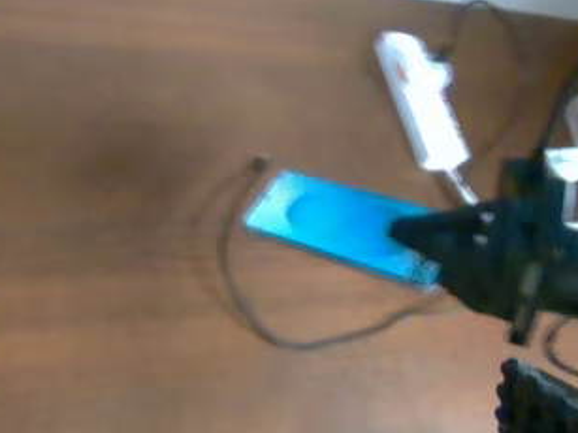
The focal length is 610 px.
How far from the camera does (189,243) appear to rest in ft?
1.99

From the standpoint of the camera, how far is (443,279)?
42.0 cm

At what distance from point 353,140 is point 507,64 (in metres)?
0.35

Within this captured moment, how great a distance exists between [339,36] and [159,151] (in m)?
0.34

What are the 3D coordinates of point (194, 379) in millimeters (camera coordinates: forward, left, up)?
(555, 86, -147)

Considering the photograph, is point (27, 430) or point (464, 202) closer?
point (27, 430)

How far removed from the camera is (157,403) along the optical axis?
1.741ft

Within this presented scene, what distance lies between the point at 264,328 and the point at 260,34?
1.246 feet

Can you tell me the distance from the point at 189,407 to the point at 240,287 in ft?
0.42

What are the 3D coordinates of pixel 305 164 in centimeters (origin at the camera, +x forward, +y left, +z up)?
(71.5, -1.8, 6.1)

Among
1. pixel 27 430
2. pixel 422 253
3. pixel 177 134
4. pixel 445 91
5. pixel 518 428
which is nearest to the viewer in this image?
pixel 518 428

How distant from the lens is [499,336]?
2.399 feet

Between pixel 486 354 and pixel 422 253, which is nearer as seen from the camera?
pixel 422 253

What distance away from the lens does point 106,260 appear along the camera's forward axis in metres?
0.56

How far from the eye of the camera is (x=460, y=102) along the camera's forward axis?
2.891 ft

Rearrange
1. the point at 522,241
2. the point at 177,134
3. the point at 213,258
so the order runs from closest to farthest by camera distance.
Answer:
the point at 522,241 → the point at 213,258 → the point at 177,134

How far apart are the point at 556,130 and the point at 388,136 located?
307 mm

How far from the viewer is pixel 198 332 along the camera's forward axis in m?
0.57

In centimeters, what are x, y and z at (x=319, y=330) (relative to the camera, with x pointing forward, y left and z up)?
(63.2, -2.8, -11.4)

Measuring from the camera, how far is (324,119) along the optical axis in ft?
2.49

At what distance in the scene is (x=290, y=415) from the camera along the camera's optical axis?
582mm

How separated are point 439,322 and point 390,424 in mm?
134

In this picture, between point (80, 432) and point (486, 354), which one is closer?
point (80, 432)
